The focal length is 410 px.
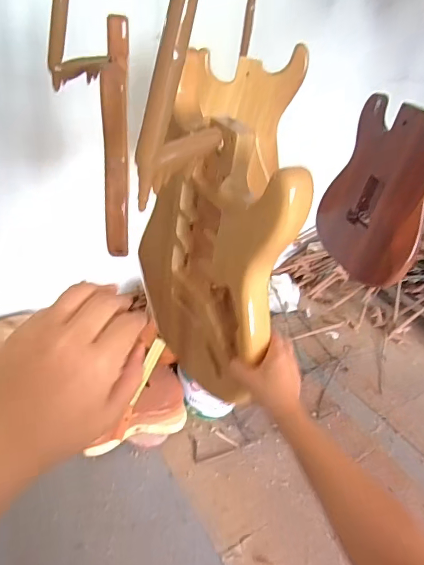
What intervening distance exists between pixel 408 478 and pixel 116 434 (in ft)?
3.658

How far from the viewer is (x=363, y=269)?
39.17 inches

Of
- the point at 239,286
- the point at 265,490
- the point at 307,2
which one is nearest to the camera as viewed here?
the point at 239,286

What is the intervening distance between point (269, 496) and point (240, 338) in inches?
42.93

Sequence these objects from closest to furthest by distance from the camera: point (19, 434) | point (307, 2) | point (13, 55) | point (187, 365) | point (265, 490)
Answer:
point (19, 434)
point (187, 365)
point (13, 55)
point (265, 490)
point (307, 2)

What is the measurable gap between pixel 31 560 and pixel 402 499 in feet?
4.149

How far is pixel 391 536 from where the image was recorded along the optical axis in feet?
1.207

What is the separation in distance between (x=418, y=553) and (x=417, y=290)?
2.214 m

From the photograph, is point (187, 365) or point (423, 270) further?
point (423, 270)

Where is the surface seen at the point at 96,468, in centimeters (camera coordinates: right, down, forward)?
(-39.8, 64.4, 142.4)

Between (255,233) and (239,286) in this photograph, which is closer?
(255,233)

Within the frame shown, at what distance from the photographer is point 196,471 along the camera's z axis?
147.8 cm

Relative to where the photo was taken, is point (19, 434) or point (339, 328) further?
point (339, 328)

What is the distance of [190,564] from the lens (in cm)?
122.7

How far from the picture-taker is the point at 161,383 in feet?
5.206

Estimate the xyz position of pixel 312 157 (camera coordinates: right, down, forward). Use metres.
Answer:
(0.603, -0.750, 2.469)

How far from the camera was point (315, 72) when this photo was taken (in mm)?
2156

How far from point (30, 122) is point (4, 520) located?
1200 mm

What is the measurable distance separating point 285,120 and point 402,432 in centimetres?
172.9

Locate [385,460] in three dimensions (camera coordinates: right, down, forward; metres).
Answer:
(0.654, 0.673, 1.555)

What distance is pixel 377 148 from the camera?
92.7cm

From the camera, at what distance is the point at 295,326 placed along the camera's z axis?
2159 mm

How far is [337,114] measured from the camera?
229.1 cm
